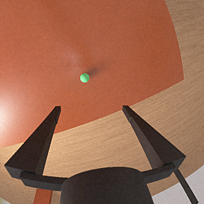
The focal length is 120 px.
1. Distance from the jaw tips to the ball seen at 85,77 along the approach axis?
19.8 cm
